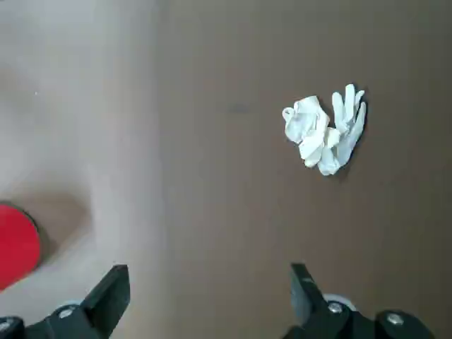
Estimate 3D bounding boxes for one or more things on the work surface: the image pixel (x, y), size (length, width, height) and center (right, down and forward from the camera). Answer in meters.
1. white glove: [306, 124]; [0.170, 0.165, 0.033]; [0.219, -0.078, 0.565] m

